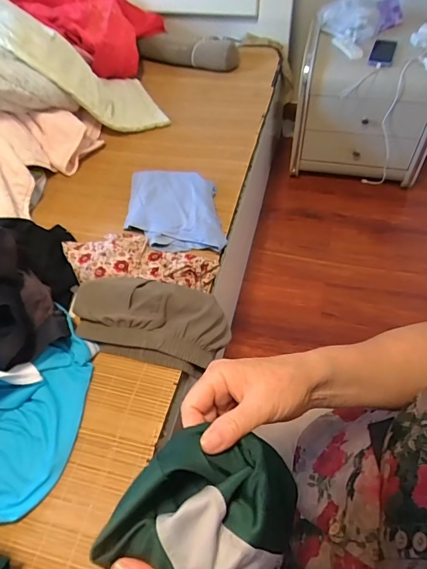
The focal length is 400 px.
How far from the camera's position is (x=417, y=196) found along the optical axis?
165.6cm

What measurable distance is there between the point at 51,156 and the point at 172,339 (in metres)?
0.68

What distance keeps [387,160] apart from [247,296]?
82.0cm

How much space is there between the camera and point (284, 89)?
172.0cm

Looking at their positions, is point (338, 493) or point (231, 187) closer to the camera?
point (338, 493)

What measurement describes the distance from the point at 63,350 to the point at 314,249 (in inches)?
40.14

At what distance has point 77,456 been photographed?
671 mm

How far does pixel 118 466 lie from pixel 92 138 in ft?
3.08

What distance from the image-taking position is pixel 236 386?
0.33 m

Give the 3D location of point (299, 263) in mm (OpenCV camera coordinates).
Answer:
(313, -76, 1454)

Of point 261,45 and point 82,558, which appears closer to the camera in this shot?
point 82,558

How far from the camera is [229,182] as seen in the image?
43.09 inches

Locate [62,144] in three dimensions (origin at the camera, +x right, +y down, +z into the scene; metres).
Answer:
(-0.425, -0.394, 1.124)

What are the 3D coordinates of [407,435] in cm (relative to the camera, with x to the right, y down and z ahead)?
(16.4, 12.8, 33.8)

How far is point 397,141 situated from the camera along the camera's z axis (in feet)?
5.00

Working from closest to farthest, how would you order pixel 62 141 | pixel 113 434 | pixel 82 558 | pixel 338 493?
pixel 338 493
pixel 82 558
pixel 113 434
pixel 62 141

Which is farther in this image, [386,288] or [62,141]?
[386,288]

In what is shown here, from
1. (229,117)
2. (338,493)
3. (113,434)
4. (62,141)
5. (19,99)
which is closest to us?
(338,493)

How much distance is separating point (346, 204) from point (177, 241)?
3.126ft

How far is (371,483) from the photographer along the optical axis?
38.9cm

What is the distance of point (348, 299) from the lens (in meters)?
1.36

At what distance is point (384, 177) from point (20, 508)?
1.67m

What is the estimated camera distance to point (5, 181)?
974mm
